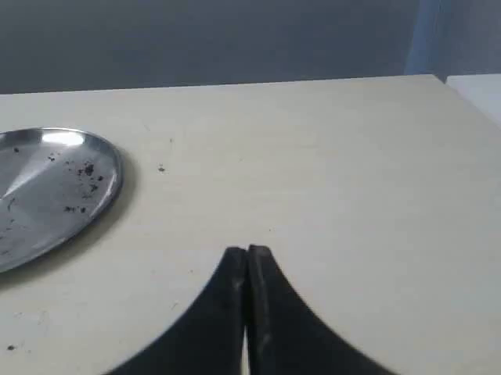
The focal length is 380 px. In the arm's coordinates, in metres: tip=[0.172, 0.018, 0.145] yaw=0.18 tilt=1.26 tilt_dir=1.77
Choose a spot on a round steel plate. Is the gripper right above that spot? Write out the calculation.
Round steel plate: pixel (47, 191)
Going straight down, the gripper lands: below the image
Error right in the image ≈ -0.230 m
Error up in the image ≈ 0.254 m
Image right, in the arm's axes = (cos(yaw), sin(yaw)) = (cos(0.18), sin(0.18)) = (0.984, 0.179)
Image up, in the arm's axes = (-sin(yaw), cos(yaw)) = (-0.179, 0.984)
Move = error right × image right + error up × image up = -0.230 × (0.984, 0.179) + 0.254 × (-0.179, 0.984) = (-0.272, 0.209) m
New position = tip + move = (0.172, 0.018) + (-0.272, 0.209) = (-0.100, 0.227) m
Length of the move = √((-0.272)² + 0.209²) = 0.343 m
Lined up (within 0.02 m)? 0.343 ≥ 0.02, so no
